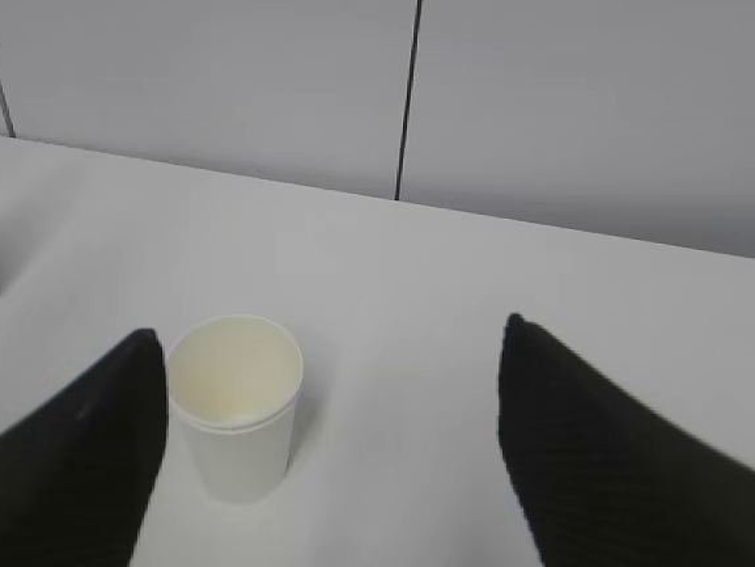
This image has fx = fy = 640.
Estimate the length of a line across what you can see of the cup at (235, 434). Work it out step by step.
True span: about 10.5 cm
Edge pixels: (235, 316), (235, 502)
Apparent span = 502 - 316 = 186 px
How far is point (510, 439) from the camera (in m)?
0.115
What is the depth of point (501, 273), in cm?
53.7
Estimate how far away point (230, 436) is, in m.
0.317
